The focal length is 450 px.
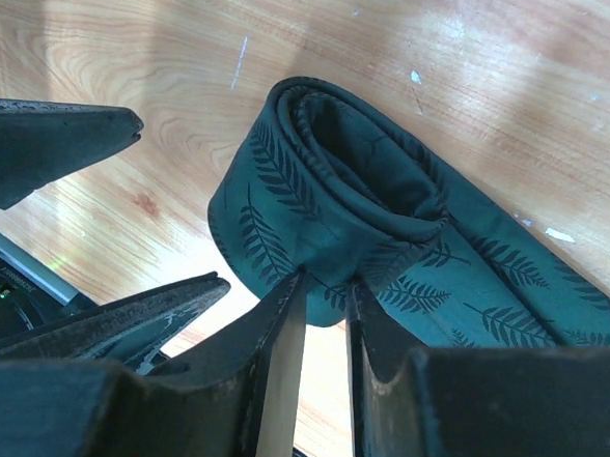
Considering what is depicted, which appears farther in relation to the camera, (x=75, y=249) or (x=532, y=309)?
(x=75, y=249)

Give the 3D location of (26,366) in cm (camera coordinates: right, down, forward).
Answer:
(-2.1, 1.0, 3.5)

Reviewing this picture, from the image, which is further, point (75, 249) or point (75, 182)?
point (75, 249)

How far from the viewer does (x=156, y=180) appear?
9.17 inches

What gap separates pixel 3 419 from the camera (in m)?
0.03

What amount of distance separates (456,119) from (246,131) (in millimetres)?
87

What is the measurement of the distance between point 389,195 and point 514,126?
0.04 m

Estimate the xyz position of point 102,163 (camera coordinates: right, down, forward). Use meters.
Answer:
(-0.109, -0.035, 0.250)

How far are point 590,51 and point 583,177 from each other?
0.120 feet

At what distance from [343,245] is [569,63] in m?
0.08

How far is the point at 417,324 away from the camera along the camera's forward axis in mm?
178

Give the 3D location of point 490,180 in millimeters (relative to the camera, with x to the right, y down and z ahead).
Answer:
(62, -16, 144)

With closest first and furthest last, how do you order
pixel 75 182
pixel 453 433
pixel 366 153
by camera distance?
pixel 453 433 → pixel 366 153 → pixel 75 182

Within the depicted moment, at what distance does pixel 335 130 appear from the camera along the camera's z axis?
0.14 meters

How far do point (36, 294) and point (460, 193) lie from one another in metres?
0.34

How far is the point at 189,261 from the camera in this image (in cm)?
25.0

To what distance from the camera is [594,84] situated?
0.383 feet

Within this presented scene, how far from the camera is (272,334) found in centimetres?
9.5

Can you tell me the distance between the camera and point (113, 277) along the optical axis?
0.980 ft

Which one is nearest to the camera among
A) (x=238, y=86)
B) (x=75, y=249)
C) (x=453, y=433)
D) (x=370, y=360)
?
(x=453, y=433)

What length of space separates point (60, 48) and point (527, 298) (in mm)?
238

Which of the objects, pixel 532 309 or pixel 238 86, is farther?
pixel 238 86

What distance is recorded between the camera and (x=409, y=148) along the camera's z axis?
0.490ft
